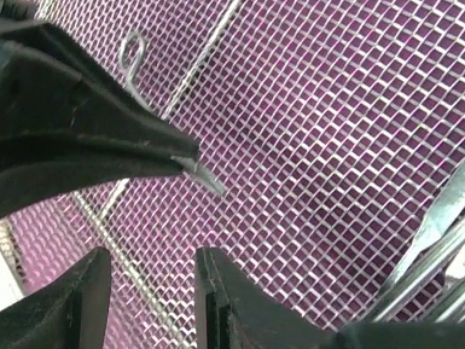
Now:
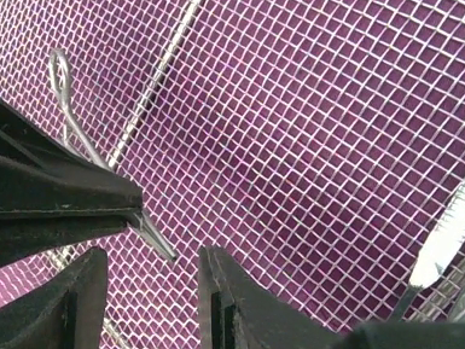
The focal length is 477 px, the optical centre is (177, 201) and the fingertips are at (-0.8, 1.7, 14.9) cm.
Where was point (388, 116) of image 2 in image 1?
[406, 95]
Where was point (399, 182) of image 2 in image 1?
[411, 154]
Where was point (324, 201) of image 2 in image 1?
[343, 170]
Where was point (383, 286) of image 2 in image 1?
[390, 247]
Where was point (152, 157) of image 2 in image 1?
[191, 129]
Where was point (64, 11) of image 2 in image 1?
out of view
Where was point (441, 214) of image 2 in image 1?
[446, 183]
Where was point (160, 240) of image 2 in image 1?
[212, 182]
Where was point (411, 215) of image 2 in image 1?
[419, 184]
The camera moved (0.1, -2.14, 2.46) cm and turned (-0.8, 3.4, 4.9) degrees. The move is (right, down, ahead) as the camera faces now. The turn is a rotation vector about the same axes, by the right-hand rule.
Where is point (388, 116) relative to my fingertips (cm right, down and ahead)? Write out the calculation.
Same point in image 1: (406, 95)
Lens distortion: small
Corrected for the turn = (406, 95) rotated by (0.8, -3.4, -4.9) degrees = (363, 73)
Disparity in y = 73 - 116 = -43 px
Pixels from centre = 73 - 201 = -128 px
Depth = (focal length * move down - pixels from centre * move ahead) / disparity = (477 * (-2.14) - (-128) * 2.46) / (-43) = (-1020.78 - (-314.88)) / (-43) = -705.9 / (-43) = 16.4 cm
Right of the camera = (x - centre x) * depth / focal length = (388 - 177) * 16.4 / 477 = 7.3 cm
Down from the camera = (y - centre y) * depth / focal length = (116 - 201) * 16.4 / 477 = -2.9 cm
Offset = (right, down, depth) - fingertips = (7.3, -2.9, 16.4) - (-0.8, 1.7, 14.9) = (8.1, -4.6, 1.5) cm
Would closing now pinch that exact spot? no
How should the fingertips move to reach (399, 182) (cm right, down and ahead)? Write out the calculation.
Same point in image 1: (411, 154)
Lens distortion: small
Corrected for the turn = (411, 154) rotated by (0.8, -3.4, -4.9) degrees = (372, 130)
Disparity in y = 130 - 182 = -52 px
Pixels from centre = 130 - 201 = -71 px
Depth = (focal length * move down - pixels from centre * move ahead) / disparity = (477 * (-2.14) - (-71) * 2.46) / (-52) = (-1020.78 - (-174.66)) / (-52) = -846.12 / (-52) = 16.3 cm
Right of the camera = (x - centre x) * depth / focal length = (399 - 177) * 16.3 / 477 = 7.6 cm
Down from the camera = (y - centre y) * depth / focal length = (182 - 201) * 16.3 / 477 = -0.6 cm
Offset = (right, down, depth) - fingertips = (7.6, -0.6, 16.3) - (-0.8, 1.7, 14.9) = (8.4, -2.3, 1.4) cm
Would closing now pinch that exact spot? no
